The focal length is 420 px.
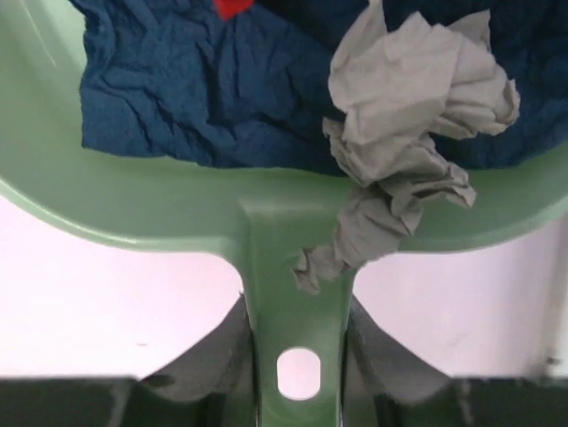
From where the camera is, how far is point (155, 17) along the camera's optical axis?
0.100m

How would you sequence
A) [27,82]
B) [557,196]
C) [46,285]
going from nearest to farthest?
[557,196] < [27,82] < [46,285]

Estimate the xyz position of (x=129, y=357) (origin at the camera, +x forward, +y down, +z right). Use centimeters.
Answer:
(28.7, 9.8, -10.4)

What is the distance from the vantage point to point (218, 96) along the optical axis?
0.104m

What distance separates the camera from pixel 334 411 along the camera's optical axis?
10.7 centimetres

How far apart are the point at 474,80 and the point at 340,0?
0.041 meters

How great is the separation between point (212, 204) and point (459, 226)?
0.057 m

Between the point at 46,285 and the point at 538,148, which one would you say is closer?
the point at 538,148

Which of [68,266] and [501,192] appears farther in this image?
[68,266]

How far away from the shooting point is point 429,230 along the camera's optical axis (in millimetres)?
93

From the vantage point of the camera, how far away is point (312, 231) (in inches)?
3.72

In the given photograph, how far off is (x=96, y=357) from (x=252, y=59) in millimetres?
253

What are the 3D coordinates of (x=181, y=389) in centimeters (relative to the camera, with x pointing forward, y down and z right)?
(6.6, 2.8, -1.6)

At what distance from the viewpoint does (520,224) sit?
8.5 centimetres

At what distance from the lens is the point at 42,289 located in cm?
26.1

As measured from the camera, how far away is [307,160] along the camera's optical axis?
10.5cm

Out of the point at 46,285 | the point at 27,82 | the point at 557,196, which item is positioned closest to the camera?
the point at 557,196

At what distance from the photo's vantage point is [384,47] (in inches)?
2.95

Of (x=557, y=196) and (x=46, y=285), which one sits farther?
(x=46, y=285)

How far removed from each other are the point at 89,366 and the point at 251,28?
0.263m

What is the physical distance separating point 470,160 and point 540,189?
18 mm

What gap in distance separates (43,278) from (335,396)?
0.220 meters

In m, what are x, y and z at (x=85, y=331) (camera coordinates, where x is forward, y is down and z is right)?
(0.276, 0.077, -0.128)
